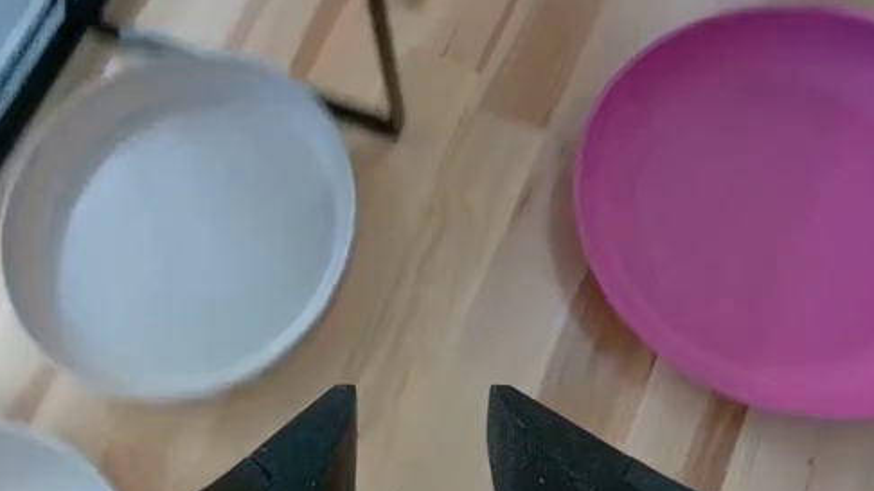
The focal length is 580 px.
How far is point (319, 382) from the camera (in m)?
0.285
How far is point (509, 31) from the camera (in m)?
0.320
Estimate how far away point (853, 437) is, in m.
0.254
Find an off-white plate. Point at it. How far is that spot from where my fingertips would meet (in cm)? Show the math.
Where the fingertips would meet: pixel (431, 413), depth ≈ 11.0 cm
Off-white plate: pixel (177, 236), depth ≈ 31.1 cm
Forward = object depth - fingertip depth = 31.1 - 11.0 = 20.1 cm
Right of the fingertips ≈ -11.7 cm
Down from the fingertips ≈ -5.9 cm
Straight-line distance = √(forward² + right² + down²) = √(20.1² + (-11.7)² + (-5.9)²) = 24.0 cm
